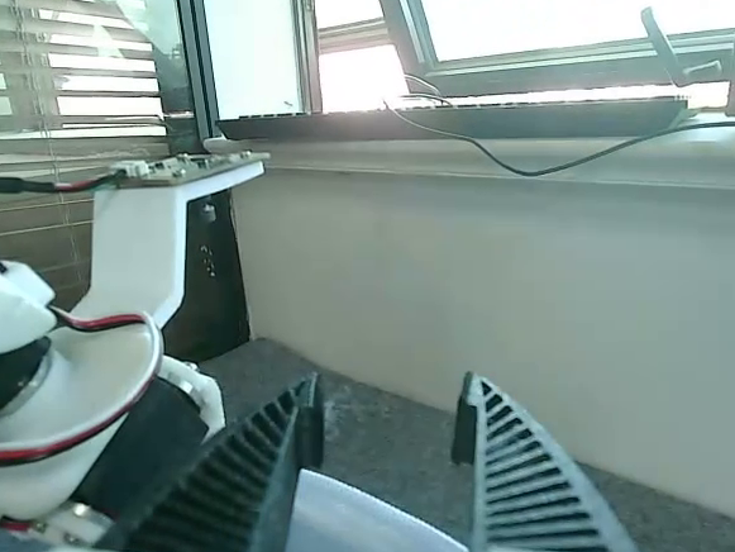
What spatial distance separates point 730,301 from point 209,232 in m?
0.548

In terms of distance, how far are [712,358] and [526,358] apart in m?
0.142

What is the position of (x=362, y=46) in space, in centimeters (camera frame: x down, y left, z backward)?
(-44.0, 1.0, -109.9)

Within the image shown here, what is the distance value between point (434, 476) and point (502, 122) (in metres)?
0.287

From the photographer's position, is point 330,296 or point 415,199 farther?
point 330,296

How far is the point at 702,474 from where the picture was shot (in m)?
0.420

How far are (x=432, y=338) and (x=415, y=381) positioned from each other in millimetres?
59

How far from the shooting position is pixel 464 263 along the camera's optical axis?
507 millimetres

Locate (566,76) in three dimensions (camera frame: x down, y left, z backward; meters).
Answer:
(-0.254, -0.253, -0.731)

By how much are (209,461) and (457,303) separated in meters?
0.444

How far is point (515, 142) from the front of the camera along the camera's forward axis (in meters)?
0.402

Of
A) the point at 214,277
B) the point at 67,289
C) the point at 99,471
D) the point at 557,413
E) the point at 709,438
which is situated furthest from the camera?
the point at 214,277

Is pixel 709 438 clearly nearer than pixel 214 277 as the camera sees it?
Yes

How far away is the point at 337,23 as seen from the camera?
112.1cm

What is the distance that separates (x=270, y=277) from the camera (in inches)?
27.77

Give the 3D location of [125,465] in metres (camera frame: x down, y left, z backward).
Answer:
(0.053, 0.067, -0.159)

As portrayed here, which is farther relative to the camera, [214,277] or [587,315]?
[214,277]

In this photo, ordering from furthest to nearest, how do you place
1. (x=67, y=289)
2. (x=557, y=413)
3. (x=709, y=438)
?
(x=67, y=289) > (x=557, y=413) > (x=709, y=438)

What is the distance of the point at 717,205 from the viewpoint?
0.364 m

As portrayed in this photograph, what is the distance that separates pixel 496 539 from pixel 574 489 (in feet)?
0.059

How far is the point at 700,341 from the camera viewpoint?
397 mm

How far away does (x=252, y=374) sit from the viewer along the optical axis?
66.5 centimetres

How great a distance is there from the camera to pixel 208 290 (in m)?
0.717
